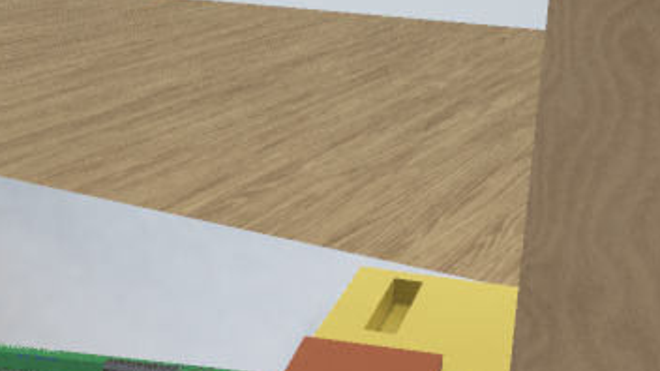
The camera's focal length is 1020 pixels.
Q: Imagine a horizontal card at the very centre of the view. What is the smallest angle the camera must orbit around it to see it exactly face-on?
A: 72 degrees
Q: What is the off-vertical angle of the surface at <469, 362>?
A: 90 degrees
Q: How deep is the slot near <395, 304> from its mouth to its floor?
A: 0.007 m
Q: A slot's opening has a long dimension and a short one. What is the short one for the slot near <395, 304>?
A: 0.008 m
